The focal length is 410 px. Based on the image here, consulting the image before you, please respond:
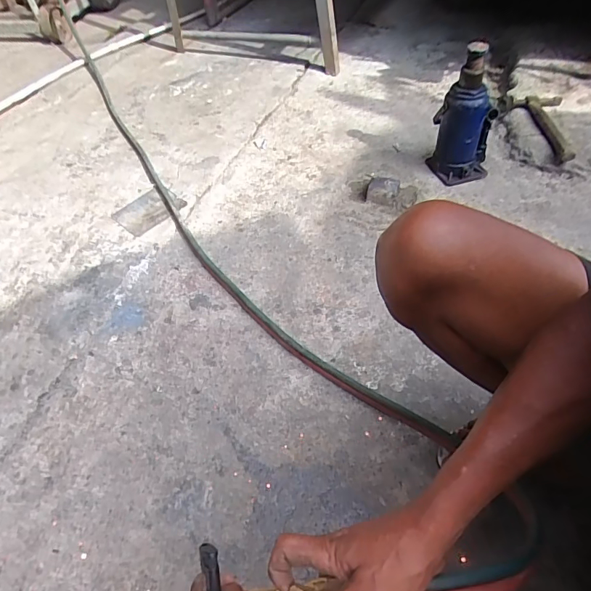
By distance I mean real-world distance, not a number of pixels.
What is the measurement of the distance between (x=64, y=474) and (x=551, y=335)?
0.665 m

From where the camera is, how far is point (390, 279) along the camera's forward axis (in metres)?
0.378

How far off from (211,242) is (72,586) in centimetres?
62.2

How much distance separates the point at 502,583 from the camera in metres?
0.341

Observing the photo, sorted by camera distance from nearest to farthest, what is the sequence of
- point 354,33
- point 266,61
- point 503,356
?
1. point 503,356
2. point 266,61
3. point 354,33

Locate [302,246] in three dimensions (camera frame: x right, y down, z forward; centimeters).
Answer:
(1.5, -10.5, 87.9)

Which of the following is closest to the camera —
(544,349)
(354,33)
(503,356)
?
(544,349)

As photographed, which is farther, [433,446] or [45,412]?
[45,412]

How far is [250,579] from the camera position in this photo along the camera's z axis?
1.691ft

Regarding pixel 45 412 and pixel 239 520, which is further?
pixel 45 412

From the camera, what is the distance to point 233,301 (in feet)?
2.599

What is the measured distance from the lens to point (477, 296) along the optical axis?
1.178 ft

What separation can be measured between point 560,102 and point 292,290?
3.032 ft

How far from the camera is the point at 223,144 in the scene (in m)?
1.132

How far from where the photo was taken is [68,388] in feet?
2.306

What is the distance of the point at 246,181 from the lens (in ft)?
3.367

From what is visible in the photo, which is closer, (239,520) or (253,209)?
(239,520)

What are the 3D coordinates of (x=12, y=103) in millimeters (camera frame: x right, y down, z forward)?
(-947, -643, 1378)

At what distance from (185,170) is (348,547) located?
97.2 centimetres

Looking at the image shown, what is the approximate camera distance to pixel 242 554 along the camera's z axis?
53.6 centimetres

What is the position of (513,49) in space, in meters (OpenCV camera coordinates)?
(0.701, -0.790, 1.323)

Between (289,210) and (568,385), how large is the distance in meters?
0.717

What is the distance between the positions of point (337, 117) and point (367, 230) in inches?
19.55
